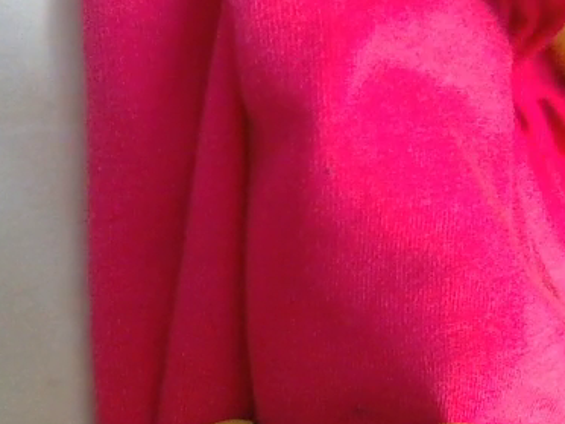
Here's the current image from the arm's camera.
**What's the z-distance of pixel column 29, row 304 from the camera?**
About 0.080 m.

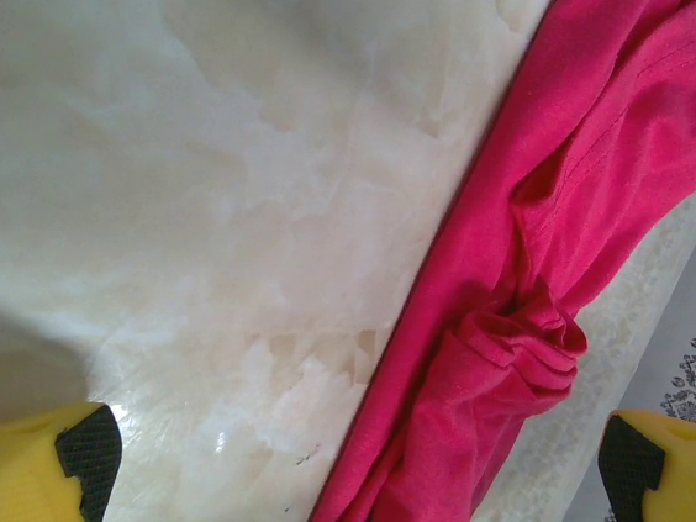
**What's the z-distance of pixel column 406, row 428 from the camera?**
About 0.173 m.

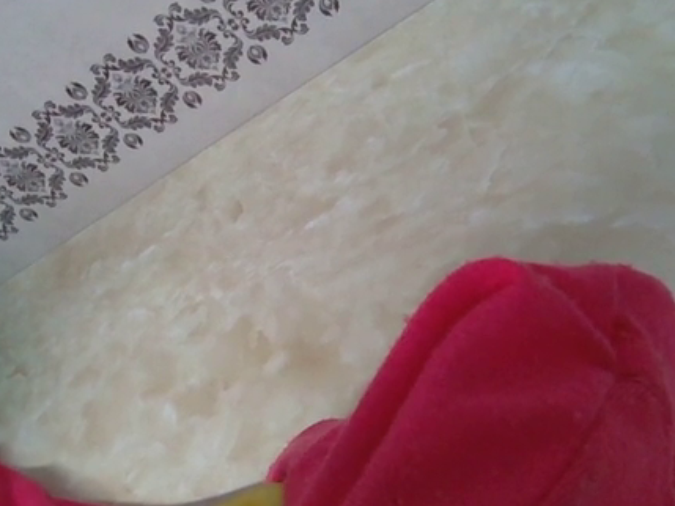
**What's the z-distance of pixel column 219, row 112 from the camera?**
About 0.471 m.

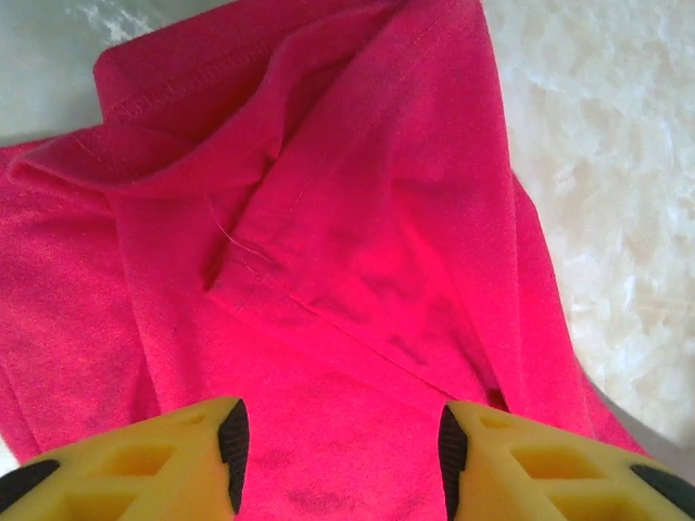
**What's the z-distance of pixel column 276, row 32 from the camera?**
About 0.144 m.

